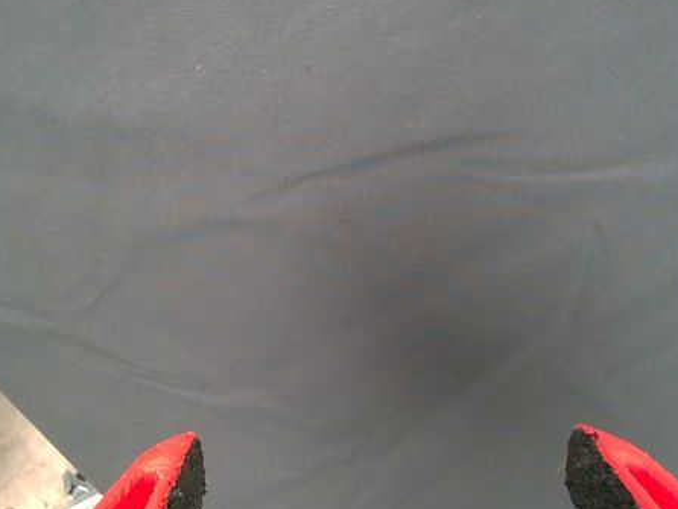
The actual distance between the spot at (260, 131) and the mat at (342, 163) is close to 3.7 centimeters.
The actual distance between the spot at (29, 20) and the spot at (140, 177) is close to 7.4 centimeters.
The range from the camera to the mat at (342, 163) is 25.4 centimeters.
